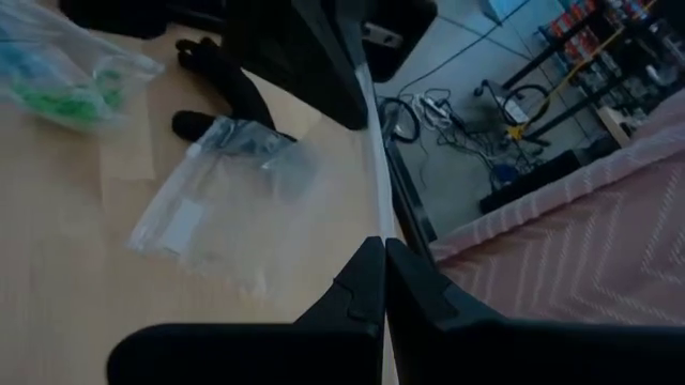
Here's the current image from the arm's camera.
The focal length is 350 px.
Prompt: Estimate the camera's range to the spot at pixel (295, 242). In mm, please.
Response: 384

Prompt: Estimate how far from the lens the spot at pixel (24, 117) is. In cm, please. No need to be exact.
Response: 29

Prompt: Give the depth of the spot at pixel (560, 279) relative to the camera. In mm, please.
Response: 881

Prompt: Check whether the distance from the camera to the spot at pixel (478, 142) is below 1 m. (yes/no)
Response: No

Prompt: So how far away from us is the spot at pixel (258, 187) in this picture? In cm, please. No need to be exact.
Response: 39

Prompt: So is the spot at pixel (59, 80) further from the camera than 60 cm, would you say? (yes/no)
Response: No

